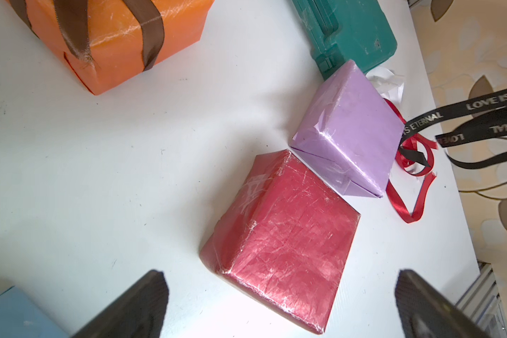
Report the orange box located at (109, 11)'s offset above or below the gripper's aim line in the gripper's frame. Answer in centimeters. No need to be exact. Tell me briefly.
The gripper should go 9 cm up.
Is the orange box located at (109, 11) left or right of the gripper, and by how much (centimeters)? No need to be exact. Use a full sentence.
The left-right offset of the orange box located at (109, 11) with respect to the end effector is 13 cm to the left.
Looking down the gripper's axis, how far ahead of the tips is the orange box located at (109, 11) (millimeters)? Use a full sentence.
The forward distance from the fingertips along the approach axis to the orange box located at (109, 11) is 148 mm.
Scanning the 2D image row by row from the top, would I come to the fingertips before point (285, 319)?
Yes.
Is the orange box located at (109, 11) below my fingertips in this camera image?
No.
